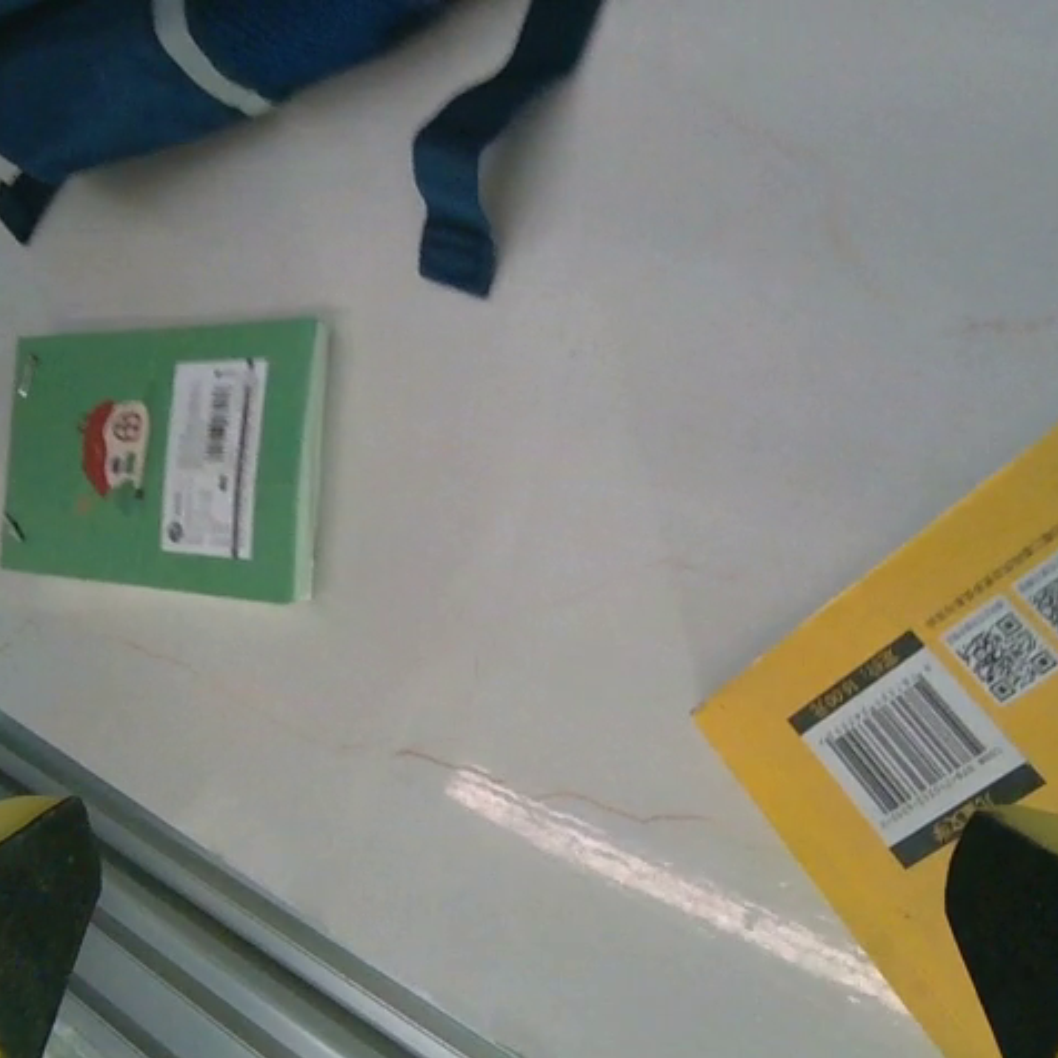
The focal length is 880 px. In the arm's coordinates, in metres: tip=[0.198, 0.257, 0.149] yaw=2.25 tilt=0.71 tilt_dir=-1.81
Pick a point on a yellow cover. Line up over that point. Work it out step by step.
Yellow cover: at (1030, 656)
Spot straight below the gripper: (762, 719)
Error right in the image ≈ 0.053 m
Error up in the image ≈ 0.016 m
Image right, in the arm's axes = (cos(yaw), sin(yaw)) = (cos(2.25), sin(2.25)) = (-0.628, 0.778)
Image up, in the arm's axes = (-sin(yaw), cos(yaw)) = (-0.778, -0.628)
Move = error right · image right + error up · image up = 0.053 · (-0.628, 0.778) + 0.016 · (-0.778, -0.628) = (-0.046, 0.031) m
Target = tip + move = (0.198, 0.257) + (-0.046, 0.031) = (0.152, 0.288) m
Length of the move = √((-0.046)² + 0.031²) = 0.055 m
Lined up before moving (within 0.02 m)? 0.055 ≥ 0.02, so no
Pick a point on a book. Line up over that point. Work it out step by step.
Book: at (165, 445)
Spot straight below the gripper: (762, 719)
Error right in the image ≈ -0.198 m
Error up in the image ≈ 0.079 m
Image right, in the arm's axes = (cos(yaw), sin(yaw)) = (cos(2.25), sin(2.25)) = (-0.628, 0.778)
Image up, in the arm's axes = (-sin(yaw), cos(yaw)) = (-0.778, -0.628)
Move = error right · image right + error up · image up = -0.198 · (-0.628, 0.778) + 0.079 · (-0.778, -0.628) = (0.063, -0.204) m
Target = tip + move = (0.198, 0.257) + (0.063, -0.204) = (0.261, 0.053) m
Length of the move = √(0.063² + (-0.204)²) = 0.214 m
Lined up before moving (within 0.02 m)? 0.214 ≥ 0.02, so no
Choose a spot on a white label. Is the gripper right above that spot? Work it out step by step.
White label: at (218, 398)
Spot straight below the gripper: (762, 719)
Error right in the image ≈ -0.173 m
Error up in the image ≈ 0.092 m
Image right, in the arm's axes = (cos(yaw), sin(yaw)) = (cos(2.25), sin(2.25)) = (-0.628, 0.778)
Image up, in the arm's axes = (-sin(yaw), cos(yaw)) = (-0.778, -0.628)
Move = error right · image right + error up · image up = -0.173 · (-0.628, 0.778) + 0.092 · (-0.778, -0.628) = (0.037, -0.192) m
Target = tip + move = (0.198, 0.257) + (0.037, -0.192) = (0.235, 0.065) m
Length of the move = √(0.037² + (-0.192)²) = 0.196 m
Lined up (within 0.02 m)? 0.196 ≥ 0.02, so no
